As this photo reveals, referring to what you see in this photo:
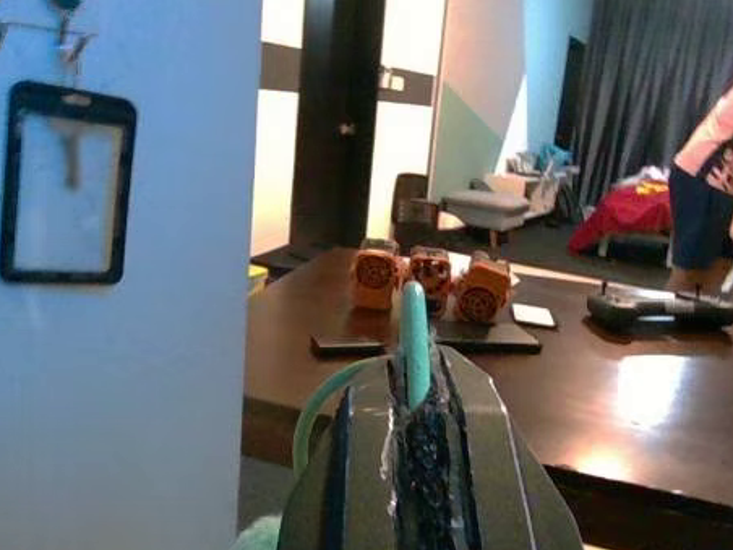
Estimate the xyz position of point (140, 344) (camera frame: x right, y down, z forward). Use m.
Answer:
(-0.146, 0.045, 0.419)

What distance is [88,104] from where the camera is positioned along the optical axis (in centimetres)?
35.1

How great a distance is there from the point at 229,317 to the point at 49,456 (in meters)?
0.16

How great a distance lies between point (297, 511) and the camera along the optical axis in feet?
0.27

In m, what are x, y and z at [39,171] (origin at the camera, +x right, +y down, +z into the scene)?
(-0.172, -0.055, 0.334)

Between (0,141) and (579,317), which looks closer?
(0,141)

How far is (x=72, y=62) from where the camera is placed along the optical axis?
33.6 cm

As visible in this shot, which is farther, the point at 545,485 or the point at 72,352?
the point at 72,352

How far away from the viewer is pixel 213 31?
418mm

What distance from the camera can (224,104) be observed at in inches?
17.34

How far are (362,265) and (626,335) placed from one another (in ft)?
1.24

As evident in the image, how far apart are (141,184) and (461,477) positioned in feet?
1.17

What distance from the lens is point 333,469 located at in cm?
8.2

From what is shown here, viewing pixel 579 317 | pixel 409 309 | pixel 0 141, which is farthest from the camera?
pixel 579 317

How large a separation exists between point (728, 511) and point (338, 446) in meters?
0.58

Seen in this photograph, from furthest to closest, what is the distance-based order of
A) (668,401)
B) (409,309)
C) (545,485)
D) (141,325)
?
1. (668,401)
2. (141,325)
3. (409,309)
4. (545,485)

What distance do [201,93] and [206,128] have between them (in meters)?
0.02

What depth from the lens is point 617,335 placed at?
3.082 feet

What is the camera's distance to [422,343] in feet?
0.33

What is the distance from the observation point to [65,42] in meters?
0.33

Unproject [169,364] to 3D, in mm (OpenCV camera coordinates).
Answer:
(-135, 61, 446)

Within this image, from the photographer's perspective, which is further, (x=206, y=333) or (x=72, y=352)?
(x=206, y=333)

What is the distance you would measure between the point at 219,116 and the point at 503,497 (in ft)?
1.32
